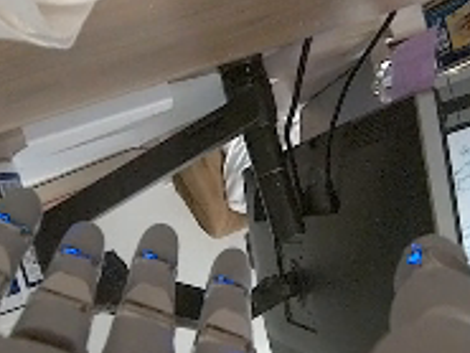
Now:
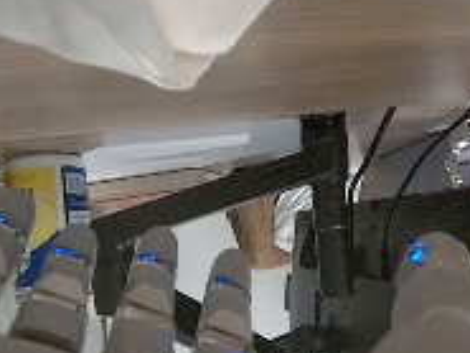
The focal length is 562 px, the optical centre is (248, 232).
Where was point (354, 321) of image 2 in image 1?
[315, 260]
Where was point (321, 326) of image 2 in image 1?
[285, 273]
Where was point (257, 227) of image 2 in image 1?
[209, 195]
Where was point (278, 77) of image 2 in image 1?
[181, 28]
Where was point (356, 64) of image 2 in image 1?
out of view
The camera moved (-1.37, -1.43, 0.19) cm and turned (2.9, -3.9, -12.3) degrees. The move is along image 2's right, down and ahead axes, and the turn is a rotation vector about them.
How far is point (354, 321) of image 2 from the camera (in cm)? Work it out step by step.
Same point in image 1: (315, 260)
Lens distortion: small, but non-square pixels can throw off triangulation
Estimated depth ≈ 75.6 cm
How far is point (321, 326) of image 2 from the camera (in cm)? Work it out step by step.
Same point in image 1: (285, 273)
Lens distortion: small, but non-square pixels can throw off triangulation
Estimated depth ≈ 85.2 cm
